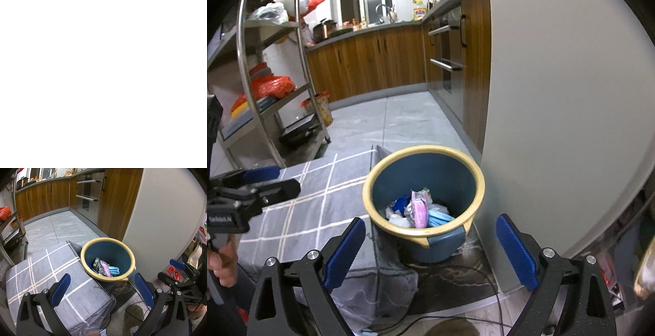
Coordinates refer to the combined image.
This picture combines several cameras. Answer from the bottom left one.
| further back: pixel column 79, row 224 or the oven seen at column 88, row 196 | pixel column 79, row 224 |
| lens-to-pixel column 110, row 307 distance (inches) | 11.1 |
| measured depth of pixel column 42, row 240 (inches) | 29.1 |
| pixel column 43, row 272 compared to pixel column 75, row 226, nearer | pixel column 43, row 272 |
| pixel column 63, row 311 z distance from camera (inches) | 7.7 |
